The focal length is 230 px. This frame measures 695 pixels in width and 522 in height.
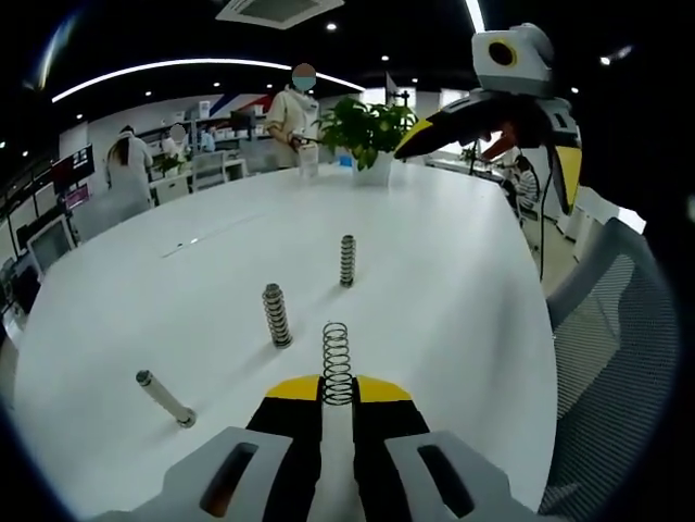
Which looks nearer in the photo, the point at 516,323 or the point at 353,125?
the point at 516,323

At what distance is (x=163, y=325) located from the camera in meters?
0.190

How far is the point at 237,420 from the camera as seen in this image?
123mm

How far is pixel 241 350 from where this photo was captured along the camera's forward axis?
17.8 cm

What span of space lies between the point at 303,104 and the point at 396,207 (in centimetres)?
129.1

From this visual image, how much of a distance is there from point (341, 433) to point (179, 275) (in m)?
0.296

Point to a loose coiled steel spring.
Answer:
(338, 361)

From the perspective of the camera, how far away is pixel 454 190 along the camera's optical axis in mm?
821

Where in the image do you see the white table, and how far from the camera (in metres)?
[455, 325], 0.204 metres

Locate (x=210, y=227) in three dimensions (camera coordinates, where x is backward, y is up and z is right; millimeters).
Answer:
(-432, 93, -282)

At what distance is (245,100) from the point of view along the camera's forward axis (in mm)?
4255

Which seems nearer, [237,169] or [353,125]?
[353,125]

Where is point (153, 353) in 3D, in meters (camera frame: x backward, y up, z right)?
(-0.157, -0.080, -0.182)

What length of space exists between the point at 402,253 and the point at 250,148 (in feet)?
10.366

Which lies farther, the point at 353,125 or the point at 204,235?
the point at 353,125

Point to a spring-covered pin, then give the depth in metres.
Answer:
[276, 317], 0.169 metres

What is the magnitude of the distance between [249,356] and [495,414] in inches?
8.08

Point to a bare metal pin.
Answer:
[163,398]

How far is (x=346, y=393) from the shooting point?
107 mm

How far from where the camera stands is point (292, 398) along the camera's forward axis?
0.080 meters

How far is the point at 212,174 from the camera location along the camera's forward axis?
2.391 meters
